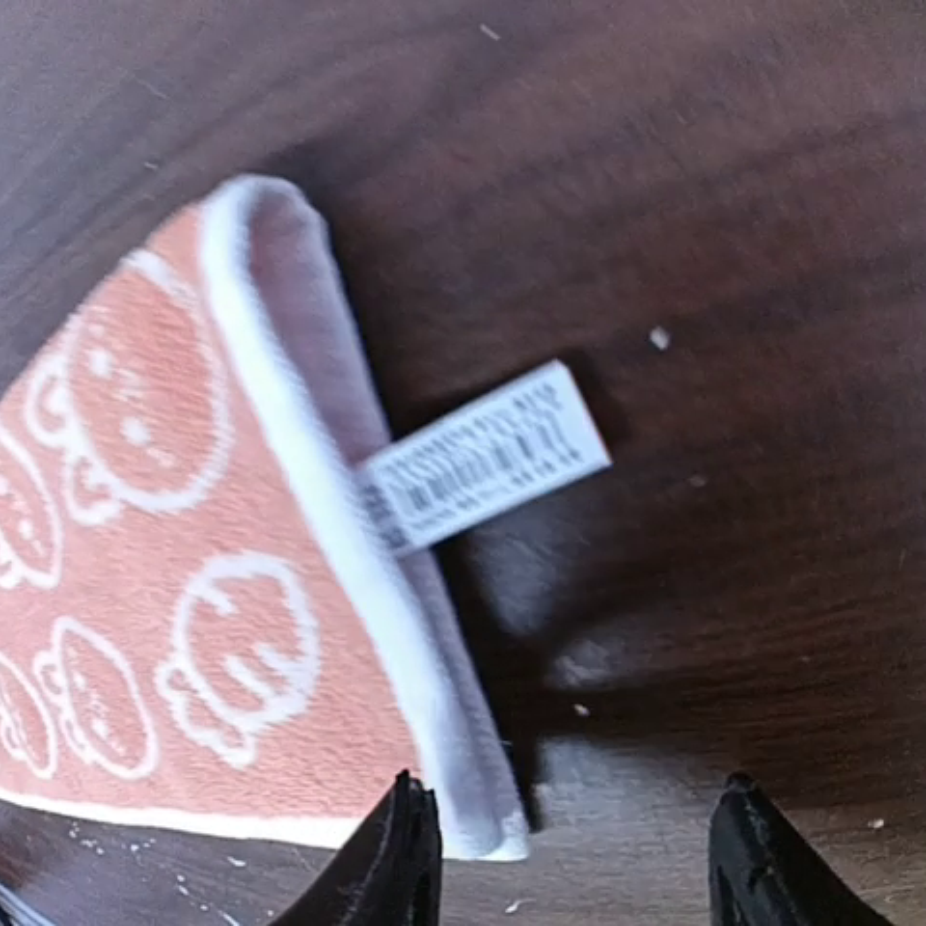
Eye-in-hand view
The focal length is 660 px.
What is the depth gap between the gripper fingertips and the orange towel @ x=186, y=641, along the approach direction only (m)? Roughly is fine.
0.03 m
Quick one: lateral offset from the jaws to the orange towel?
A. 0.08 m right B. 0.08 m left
B.
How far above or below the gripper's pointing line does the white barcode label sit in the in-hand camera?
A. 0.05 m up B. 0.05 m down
A.
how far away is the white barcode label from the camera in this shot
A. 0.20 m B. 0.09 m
B.
